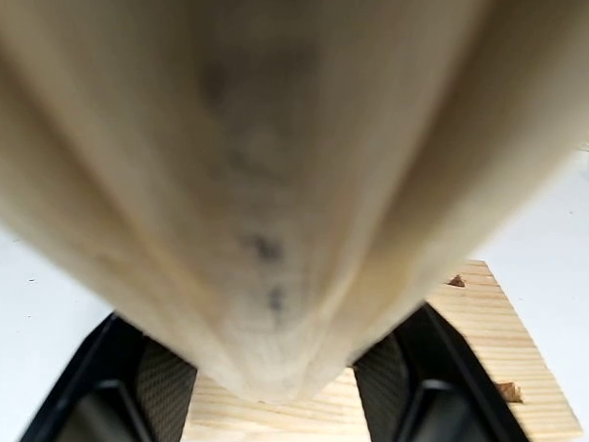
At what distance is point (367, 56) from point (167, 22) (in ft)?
0.09

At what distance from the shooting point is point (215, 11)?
4.0cm

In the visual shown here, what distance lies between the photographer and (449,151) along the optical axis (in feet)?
0.16

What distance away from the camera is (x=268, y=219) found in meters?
0.05

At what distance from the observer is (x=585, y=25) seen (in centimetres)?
4.4

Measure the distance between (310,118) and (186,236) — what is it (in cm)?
3.0

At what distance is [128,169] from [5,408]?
200mm

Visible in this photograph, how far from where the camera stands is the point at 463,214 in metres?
0.06

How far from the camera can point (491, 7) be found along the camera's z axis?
41mm

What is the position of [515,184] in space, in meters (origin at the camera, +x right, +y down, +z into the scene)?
(0.041, -0.007, 0.057)

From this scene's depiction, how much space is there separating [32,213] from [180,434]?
66 millimetres

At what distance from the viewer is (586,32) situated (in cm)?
4.8

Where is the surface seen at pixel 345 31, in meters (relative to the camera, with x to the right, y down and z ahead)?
(0.007, -0.025, 0.040)

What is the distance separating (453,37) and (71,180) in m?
0.07

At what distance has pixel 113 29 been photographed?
4.2cm

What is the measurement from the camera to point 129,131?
48mm

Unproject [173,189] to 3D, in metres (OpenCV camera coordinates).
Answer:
(-0.021, -0.005, 0.050)
